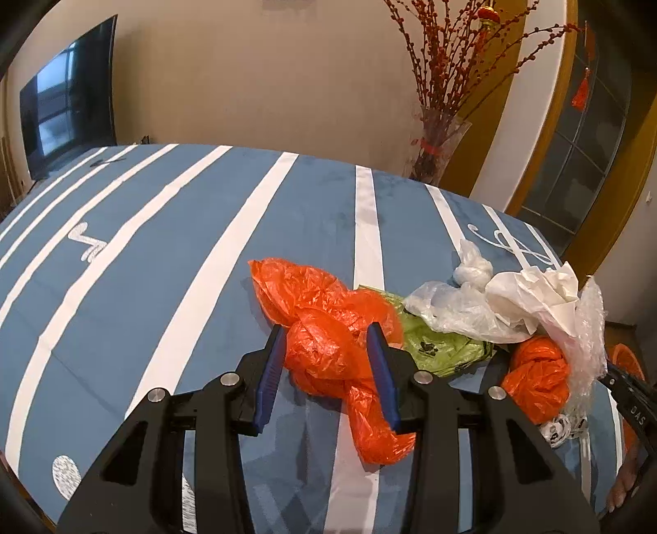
Q: Estimate, in the real 3D scene, the distance from the spot at pixel 317,306 to the spot at pixel 495,113. A rough figure will do. Write numbers in words.
A: Thirty-four inches.
Q: Depth of the spot at pixel 394,182 minus depth of the spot at pixel 189,263? A rough figure will do. Write numbers in words.
A: Eight inches.
Q: Any idea how far the spot at pixel 189,263 is from the spot at pixel 423,250? A rough figure will do. Write numbers in words.
A: Nine inches.
Q: Which is nearer to us in this shot, the spot at pixel 317,306 or the spot at pixel 495,113?
A: The spot at pixel 317,306.
Q: 7 inches: is the spot at pixel 209,224 farther than that from the camera? Reply YES or NO.
A: YES.
Q: Has the spot at pixel 412,192 got more than 30 inches of space between it and the camera? Reply YES or NO.
A: NO.
